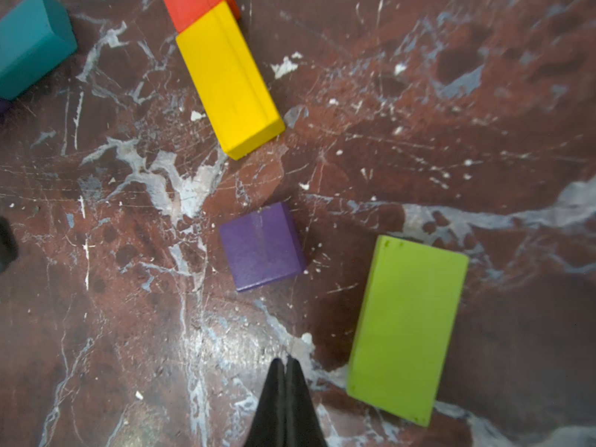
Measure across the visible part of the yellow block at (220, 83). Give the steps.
True size ≈ 2.9 cm
Opposite edges: (199, 94), (257, 67)
Size in the image = √((257 − 199)² + (94 − 67)²) = 64 px
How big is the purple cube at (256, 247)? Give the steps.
True size ≈ 3.2 cm
Opposite edges: (227, 257), (296, 235)
Size in the image = √((296 − 227)² + (257 − 235)²) = 72 px
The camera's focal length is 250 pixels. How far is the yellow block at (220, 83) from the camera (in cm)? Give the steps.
Distance from the camera = focal length × true size / size in the image = 250 × 2.9 / 64 = 11.3 cm
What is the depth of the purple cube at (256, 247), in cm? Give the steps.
Distance from the camera = focal length × true size / size in the image = 250 × 3.2 / 72 = 11.1 cm
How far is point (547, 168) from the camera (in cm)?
9.6
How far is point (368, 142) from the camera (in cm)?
11.2
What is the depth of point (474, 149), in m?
0.102
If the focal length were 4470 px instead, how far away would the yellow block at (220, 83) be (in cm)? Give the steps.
Distance from the camera = focal length × true size / size in the image = 4470 × 2.9 / 64 = 202.5 cm
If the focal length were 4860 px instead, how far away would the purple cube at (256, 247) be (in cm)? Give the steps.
Distance from the camera = focal length × true size / size in the image = 4860 × 3.2 / 72 = 216.0 cm
